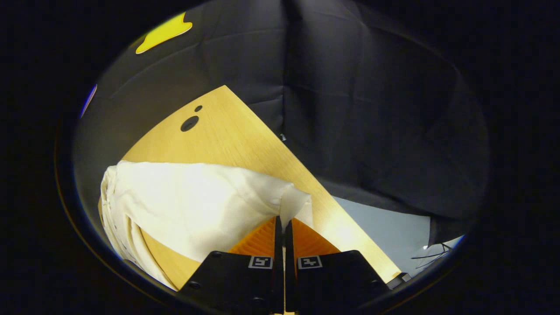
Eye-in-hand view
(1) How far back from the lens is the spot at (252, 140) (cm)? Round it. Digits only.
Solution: 22
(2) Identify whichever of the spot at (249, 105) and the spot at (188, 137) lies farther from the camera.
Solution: spot at (249, 105)
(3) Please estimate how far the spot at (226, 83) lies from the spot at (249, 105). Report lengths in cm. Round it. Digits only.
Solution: 15
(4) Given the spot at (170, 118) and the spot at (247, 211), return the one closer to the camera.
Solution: spot at (247, 211)
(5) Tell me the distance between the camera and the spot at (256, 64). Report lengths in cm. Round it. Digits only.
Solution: 36
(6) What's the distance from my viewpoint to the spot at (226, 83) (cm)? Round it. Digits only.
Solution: 37
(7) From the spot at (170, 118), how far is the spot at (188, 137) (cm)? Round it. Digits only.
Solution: 18
